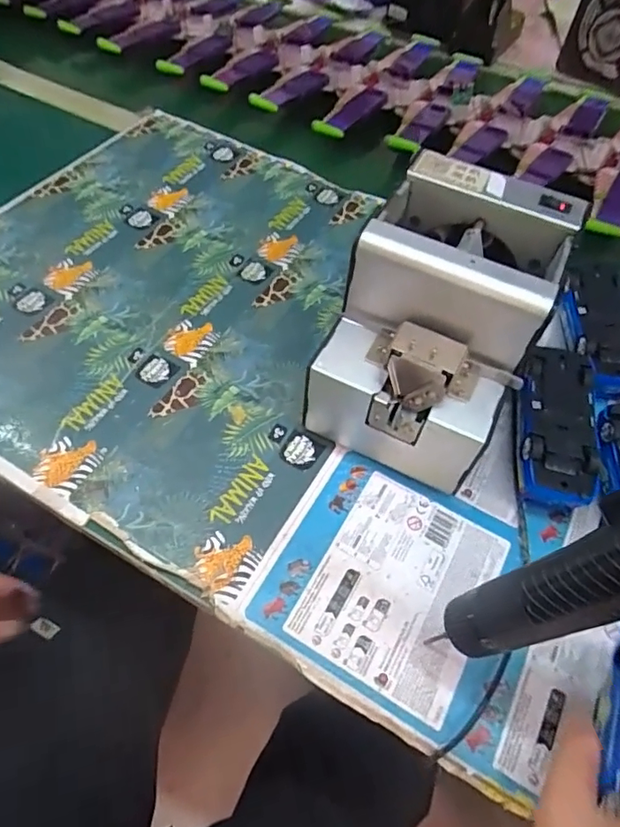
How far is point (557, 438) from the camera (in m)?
0.379
